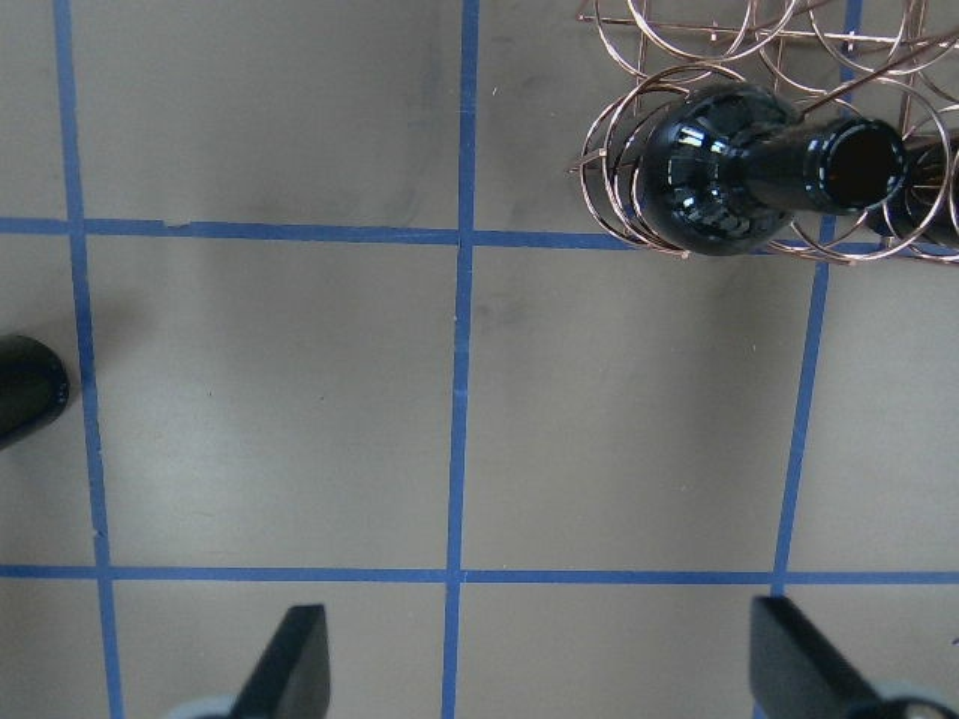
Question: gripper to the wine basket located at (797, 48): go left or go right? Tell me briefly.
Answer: Right, that's it.

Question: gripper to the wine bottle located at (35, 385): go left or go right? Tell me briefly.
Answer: Left, that's it.

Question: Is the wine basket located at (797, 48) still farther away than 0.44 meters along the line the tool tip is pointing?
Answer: No.

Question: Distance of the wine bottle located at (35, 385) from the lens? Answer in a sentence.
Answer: That's 0.417 meters.

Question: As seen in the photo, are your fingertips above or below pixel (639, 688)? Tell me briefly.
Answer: In the photo, the fingertips are above pixel (639, 688).

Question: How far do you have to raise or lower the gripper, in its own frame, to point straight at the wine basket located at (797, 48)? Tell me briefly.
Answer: Estimate: 0.226 meters up.

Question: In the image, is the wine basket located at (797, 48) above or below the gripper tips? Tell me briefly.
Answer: The wine basket located at (797, 48) appears above the gripper tips in the image.

